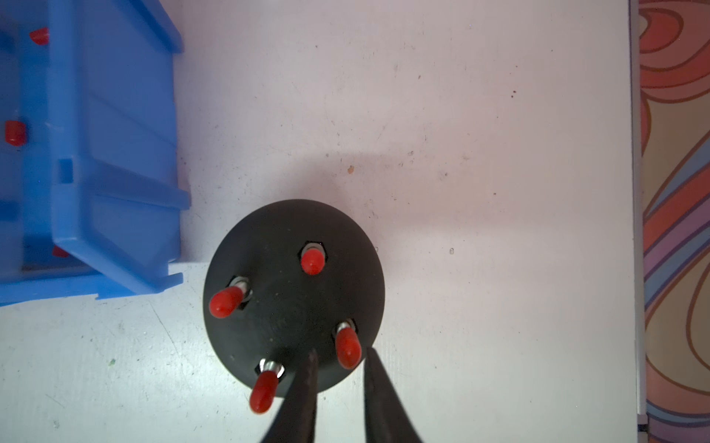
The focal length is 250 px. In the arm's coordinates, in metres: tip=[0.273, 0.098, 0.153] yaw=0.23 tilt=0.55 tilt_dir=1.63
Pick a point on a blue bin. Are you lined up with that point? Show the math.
Blue bin: pixel (115, 191)
Spot straight below the gripper: (343, 356)
Gap right in the picture ~ -0.127 m
Gap up in the picture ~ 0.069 m
Picture right, in the arm's axes = (cos(yaw), sin(yaw)) = (cos(0.23), sin(0.23)) = (0.974, 0.228)
Picture up, in the arm's axes = (-sin(yaw), cos(yaw)) = (-0.228, 0.974)
Move = gap right * picture right + gap up * picture up = -0.127 * (0.974, 0.228) + 0.069 * (-0.228, 0.974) = (-0.139, 0.038) m
Target = tip + move = (0.273, 0.098) + (-0.139, 0.038) = (0.134, 0.136) m
Distance to move = sqrt((-0.139)**2 + 0.038**2) = 0.144 m
Lined up (within 0.02 m)? 0.144 >= 0.02, so no
